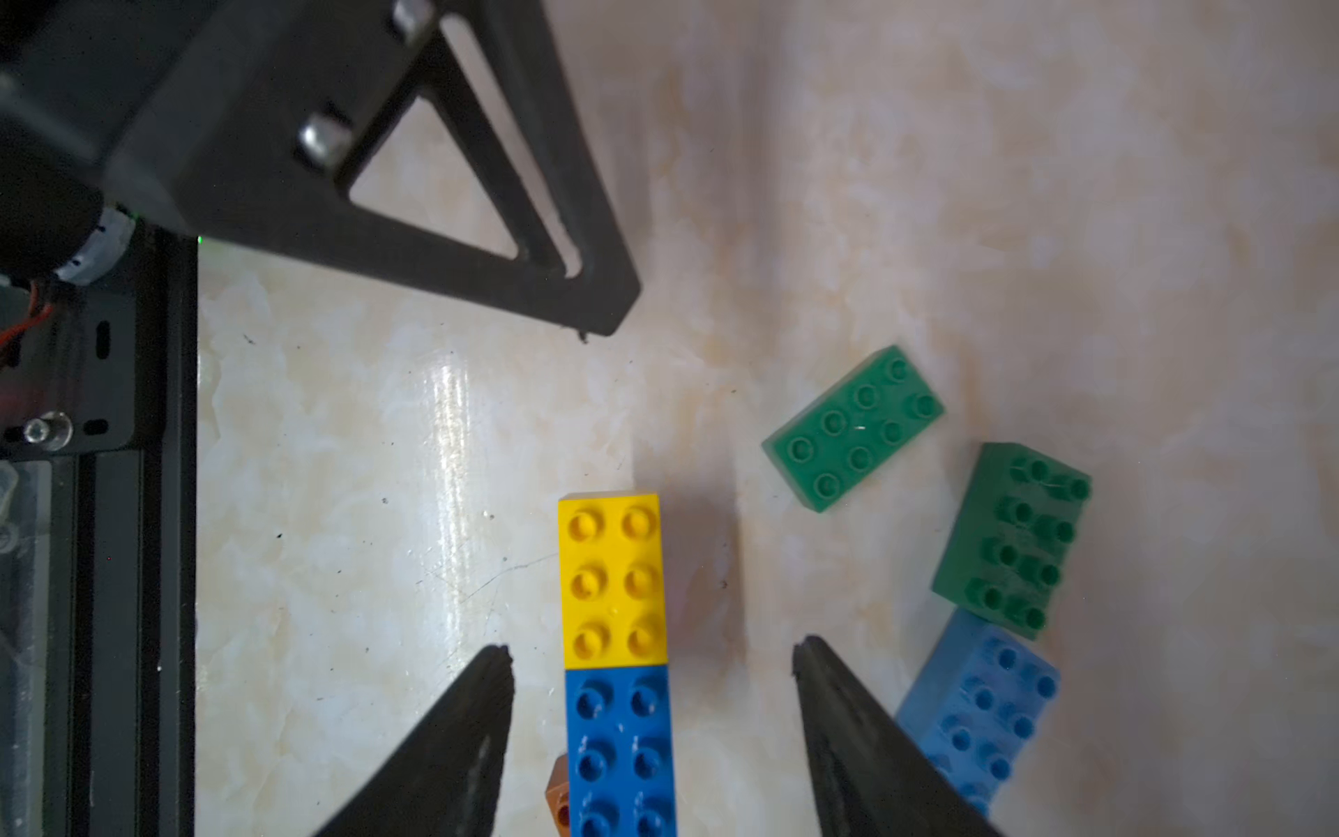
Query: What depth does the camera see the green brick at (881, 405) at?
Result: roughly 0.185 meters
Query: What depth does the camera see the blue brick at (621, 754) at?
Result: roughly 0.139 meters
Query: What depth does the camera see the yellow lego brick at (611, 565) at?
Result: roughly 0.143 meters
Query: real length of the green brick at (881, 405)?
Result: roughly 0.065 meters
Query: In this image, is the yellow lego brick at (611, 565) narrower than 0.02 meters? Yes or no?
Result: no
